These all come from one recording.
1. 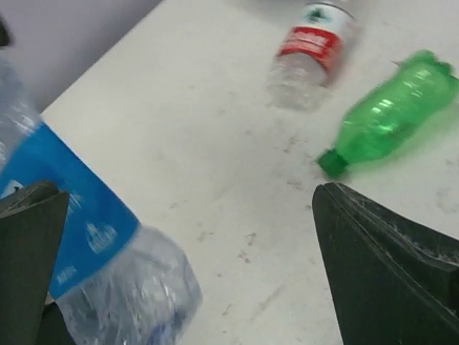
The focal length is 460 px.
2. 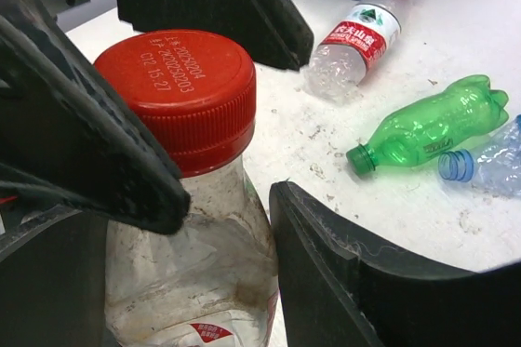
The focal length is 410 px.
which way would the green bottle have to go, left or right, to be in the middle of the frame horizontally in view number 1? left
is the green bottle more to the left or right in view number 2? right
